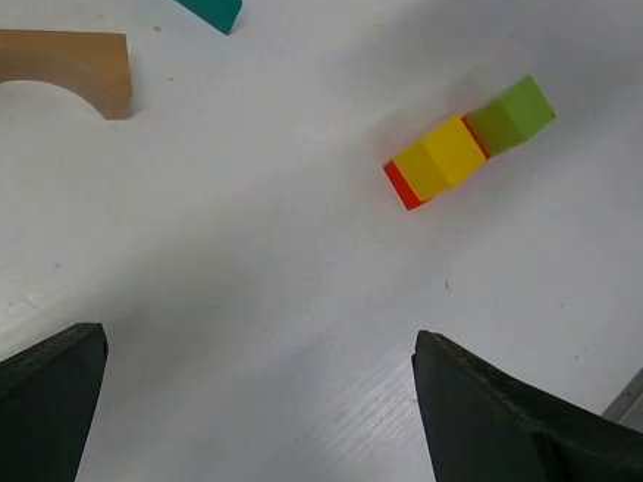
Of the two, the surface at column 607, row 465 and the surface at column 429, row 218, which is closest to the camera?
The surface at column 607, row 465
Of the two, the surface at column 241, row 99 and the surface at column 458, row 476, which is closest to the camera?
The surface at column 458, row 476
Of the two, the surface at column 631, row 80 and the surface at column 284, row 465, which is closest to the camera?
The surface at column 284, row 465
How far away from the viewer does the surface at column 46, row 103 sit?
~0.224 m
how far apart the surface at column 607, row 465 and the surface at column 241, row 99
~0.225 m
